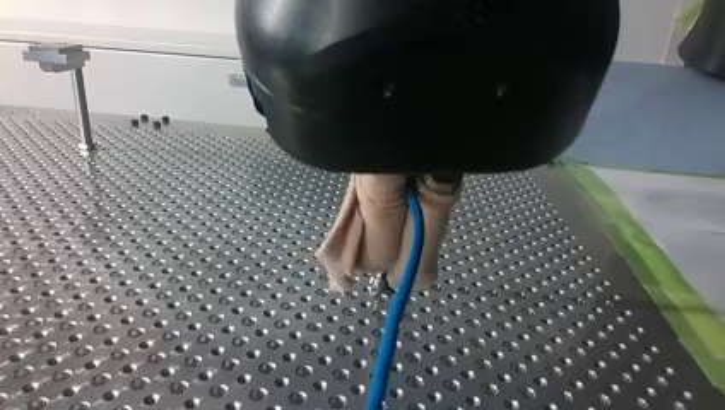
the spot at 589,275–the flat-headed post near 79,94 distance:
53.9 cm
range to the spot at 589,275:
41.2 cm
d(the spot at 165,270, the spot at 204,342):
8.8 cm
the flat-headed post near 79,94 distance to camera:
56.2 cm
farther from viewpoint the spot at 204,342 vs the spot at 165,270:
the spot at 165,270
